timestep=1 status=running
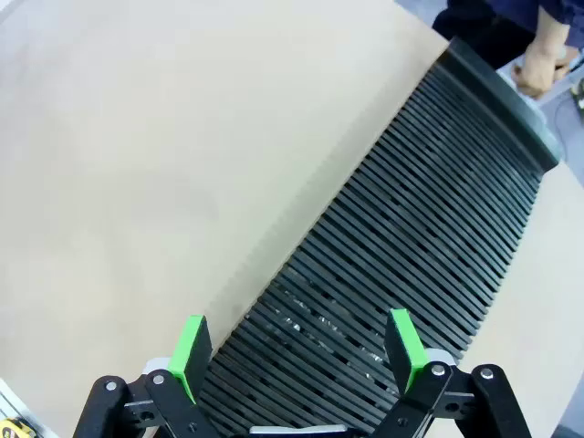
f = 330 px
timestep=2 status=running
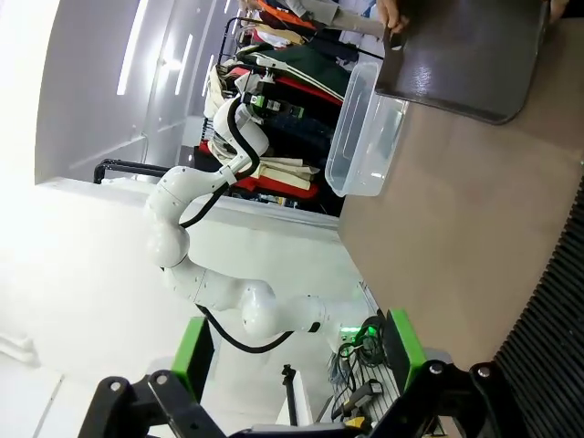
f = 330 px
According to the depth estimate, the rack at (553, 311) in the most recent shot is 25.2 cm from the camera.
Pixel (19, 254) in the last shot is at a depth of 189.5 cm.
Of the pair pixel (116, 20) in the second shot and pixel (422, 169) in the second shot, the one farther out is pixel (116, 20) in the second shot.
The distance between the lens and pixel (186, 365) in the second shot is 11.8 cm.
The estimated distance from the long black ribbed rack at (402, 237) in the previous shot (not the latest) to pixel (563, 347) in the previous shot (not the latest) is 28.7 cm.
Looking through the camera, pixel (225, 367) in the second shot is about 240.6 cm away.
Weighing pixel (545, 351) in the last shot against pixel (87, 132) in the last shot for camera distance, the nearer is pixel (545, 351) in the last shot.
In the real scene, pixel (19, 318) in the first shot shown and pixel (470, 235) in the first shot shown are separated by 41.5 cm, point to point.
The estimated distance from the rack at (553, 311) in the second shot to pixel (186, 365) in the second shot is 33.9 cm.
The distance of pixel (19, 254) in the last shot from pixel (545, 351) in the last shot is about 288.1 cm.
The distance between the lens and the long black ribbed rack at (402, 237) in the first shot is 25.2 cm.
